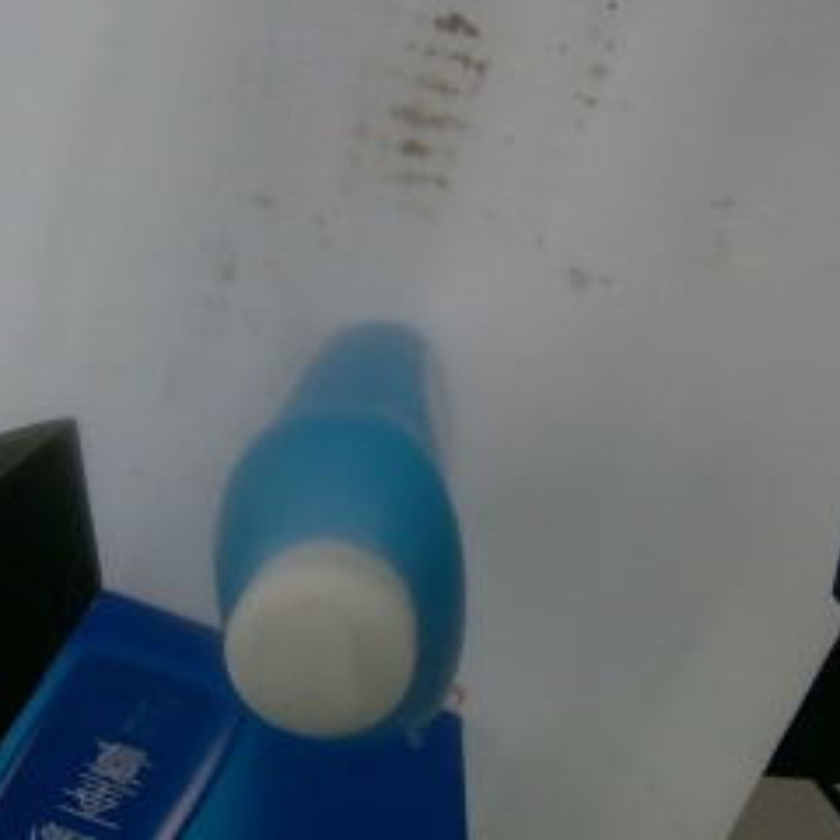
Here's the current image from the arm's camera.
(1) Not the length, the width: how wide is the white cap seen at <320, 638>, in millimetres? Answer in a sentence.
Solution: The true width of the white cap seen at <320, 638> is 32 mm.
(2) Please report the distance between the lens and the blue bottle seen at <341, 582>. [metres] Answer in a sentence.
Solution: Relative to the camera, the blue bottle seen at <341, 582> sits at a depth of 0.124 m.
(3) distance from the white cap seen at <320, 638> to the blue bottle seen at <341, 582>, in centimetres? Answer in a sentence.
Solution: The 3D distance between the white cap seen at <320, 638> and the blue bottle seen at <341, 582> comes to 1.0 cm.
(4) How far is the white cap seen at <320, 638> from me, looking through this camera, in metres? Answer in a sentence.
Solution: The white cap seen at <320, 638> appears at a camera distance of 0.123 m.
